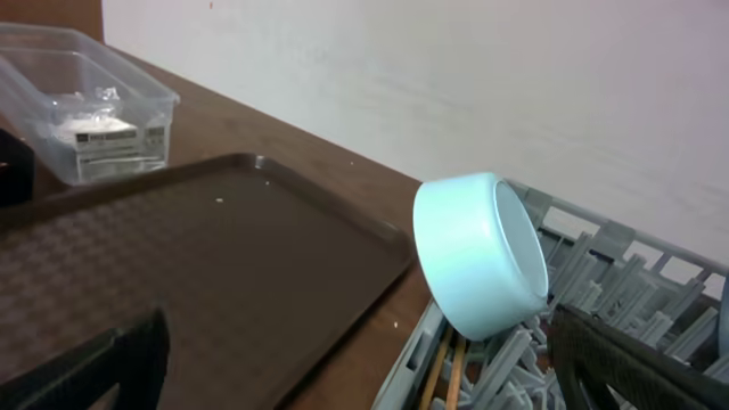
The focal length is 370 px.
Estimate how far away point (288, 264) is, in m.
0.375
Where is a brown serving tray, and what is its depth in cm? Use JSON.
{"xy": [216, 239], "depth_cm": 38.0}
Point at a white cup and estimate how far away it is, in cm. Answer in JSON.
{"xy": [480, 249], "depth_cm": 21.1}
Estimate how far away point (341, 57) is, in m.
0.641
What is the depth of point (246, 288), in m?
0.334
